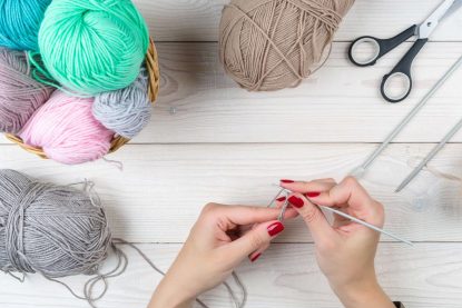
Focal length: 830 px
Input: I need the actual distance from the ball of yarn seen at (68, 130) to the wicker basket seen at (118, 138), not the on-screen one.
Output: about 0.062 m
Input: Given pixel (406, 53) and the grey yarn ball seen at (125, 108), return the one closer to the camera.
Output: the grey yarn ball seen at (125, 108)
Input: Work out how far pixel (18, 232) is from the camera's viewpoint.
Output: about 0.951 m
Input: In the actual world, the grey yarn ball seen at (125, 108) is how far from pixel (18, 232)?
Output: about 0.220 m
